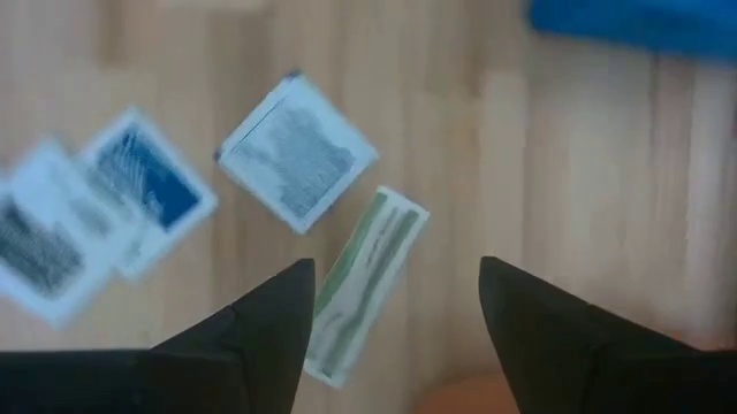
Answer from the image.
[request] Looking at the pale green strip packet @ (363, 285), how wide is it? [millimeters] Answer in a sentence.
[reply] The pale green strip packet @ (363, 285) is approximately 28 mm in width.
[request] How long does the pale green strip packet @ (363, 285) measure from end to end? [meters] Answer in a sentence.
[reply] The maximum extent of the pale green strip packet @ (363, 285) is roughly 0.089 m.
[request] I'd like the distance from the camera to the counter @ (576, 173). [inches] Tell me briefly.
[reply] The counter @ (576, 173) lies at roughly 7.0 in from the camera.
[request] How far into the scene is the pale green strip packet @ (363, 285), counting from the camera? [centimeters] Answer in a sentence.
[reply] The distance between the lens and the pale green strip packet @ (363, 285) is 16.7 cm.
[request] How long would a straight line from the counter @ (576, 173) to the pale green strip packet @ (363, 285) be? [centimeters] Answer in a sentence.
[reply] A string stretched from the counter @ (576, 173) to the pale green strip packet @ (363, 285) would measure 11.6 cm.
